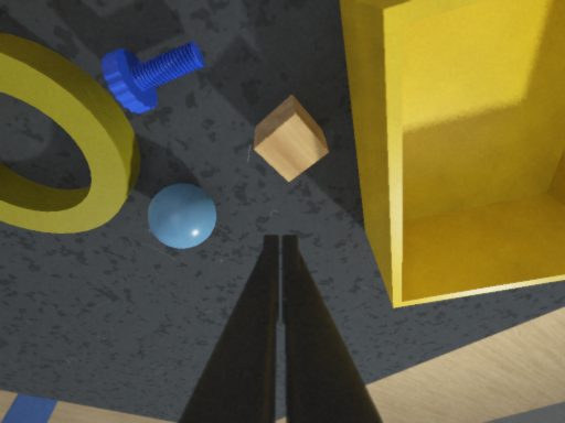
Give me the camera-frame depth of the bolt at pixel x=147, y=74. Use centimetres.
13.7 centimetres

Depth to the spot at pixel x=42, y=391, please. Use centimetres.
42.7 centimetres

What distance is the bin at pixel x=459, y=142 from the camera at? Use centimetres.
18.3 centimetres

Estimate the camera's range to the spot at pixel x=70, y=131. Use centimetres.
14.9 centimetres

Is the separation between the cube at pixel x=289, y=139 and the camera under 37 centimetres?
yes

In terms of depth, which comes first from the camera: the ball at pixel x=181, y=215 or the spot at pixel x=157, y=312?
the ball at pixel x=181, y=215

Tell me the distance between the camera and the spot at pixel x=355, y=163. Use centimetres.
19.4 centimetres

